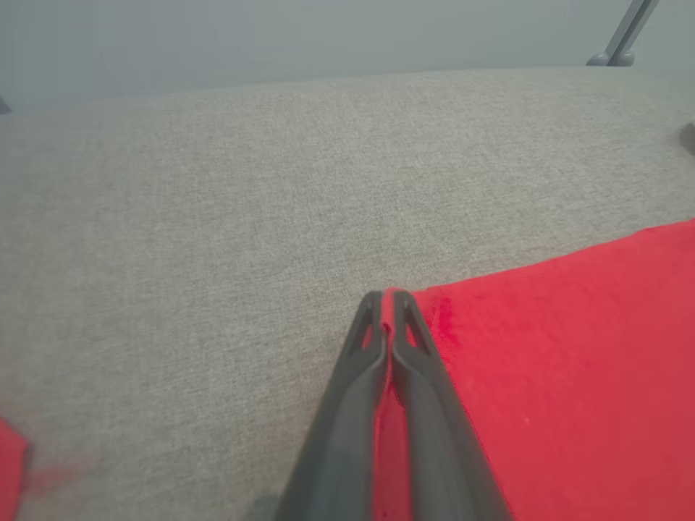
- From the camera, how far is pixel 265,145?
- Looks like 20.2cm.
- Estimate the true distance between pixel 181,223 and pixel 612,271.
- ~19.1cm
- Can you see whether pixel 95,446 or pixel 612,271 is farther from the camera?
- Pixel 612,271, by depth.
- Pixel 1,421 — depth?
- Roughly 11.8cm from the viewpoint.
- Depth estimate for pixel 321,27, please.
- Maybe 46.3cm.
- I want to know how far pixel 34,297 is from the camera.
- The depth is 14.6cm.
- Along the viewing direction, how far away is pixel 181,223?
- I'd say 16.7cm.
